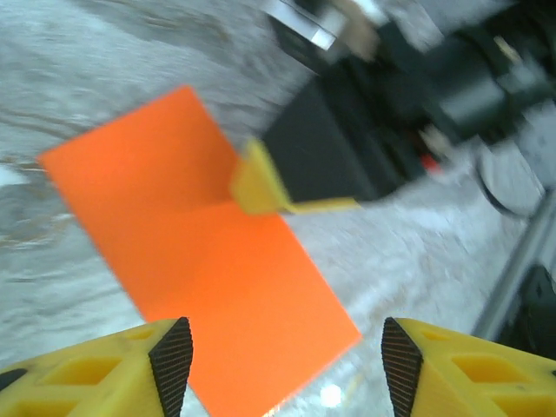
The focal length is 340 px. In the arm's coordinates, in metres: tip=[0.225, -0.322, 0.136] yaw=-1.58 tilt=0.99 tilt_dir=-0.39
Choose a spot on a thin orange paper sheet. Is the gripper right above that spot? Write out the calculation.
Thin orange paper sheet: pixel (143, 180)
Spot straight below the gripper: (178, 352)
Offset right in the picture ≈ -0.037 m
Offset up in the picture ≈ 0.091 m
Picture right, in the arm's axes = (cos(yaw), sin(yaw)) = (cos(-1.58), sin(-1.58)) = (-0.009, -1.000)
Picture up, in the arm's axes = (-sin(yaw), cos(yaw)) = (1.000, -0.009)
Move = offset right × picture right + offset up × picture up = -0.037 × (-0.009, -1.000) + 0.091 × (1.000, -0.009) = (0.091, 0.036) m
Goal = tip + move = (0.225, -0.322) + (0.091, 0.036) = (0.316, -0.286) m
Distance to move = √(0.091² + 0.036²) = 0.098 m
Lined up (within 0.02 m)? 0.098 ≥ 0.02, so no
